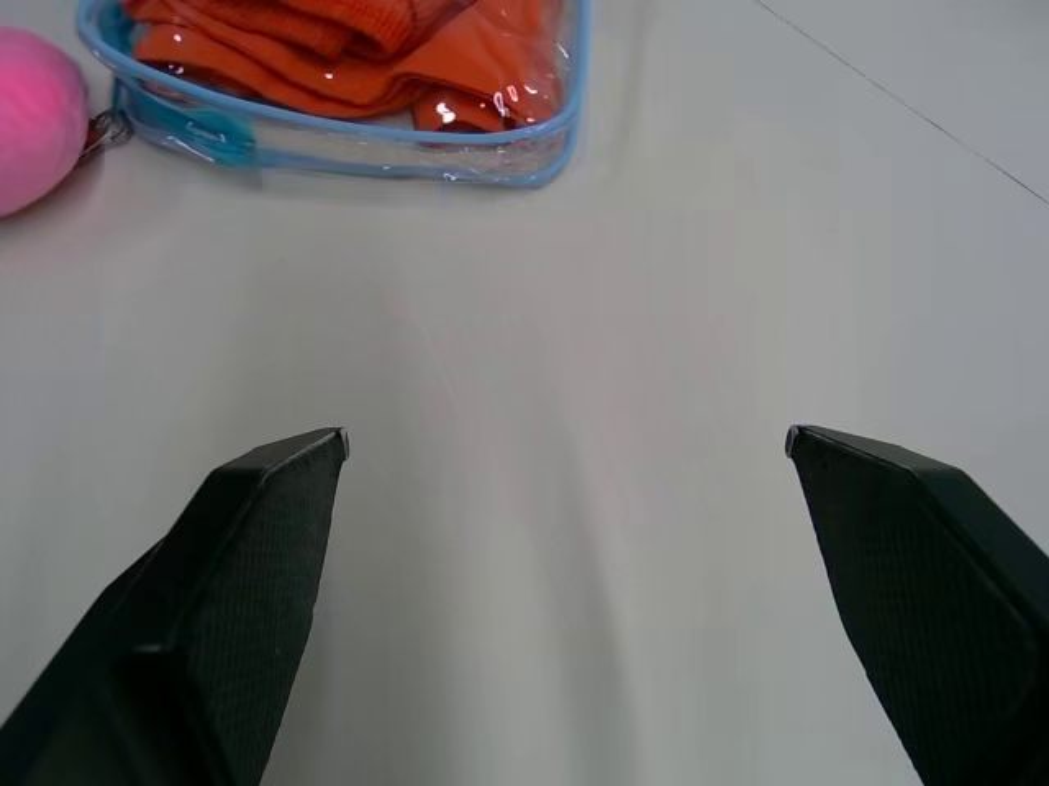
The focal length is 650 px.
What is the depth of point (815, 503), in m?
0.095
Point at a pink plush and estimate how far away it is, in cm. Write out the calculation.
Pixel: (35, 121)
Opposite edges: (45, 40), (45, 194)
Span in pixels = 194 − 40 = 154 px
True span ≈ 5.0 cm
Distance = focal length × true span ÷ span in pixels = 650 × 5.0 ÷ 154 = 21.1 cm
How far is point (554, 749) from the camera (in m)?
0.170
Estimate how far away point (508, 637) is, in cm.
18.4
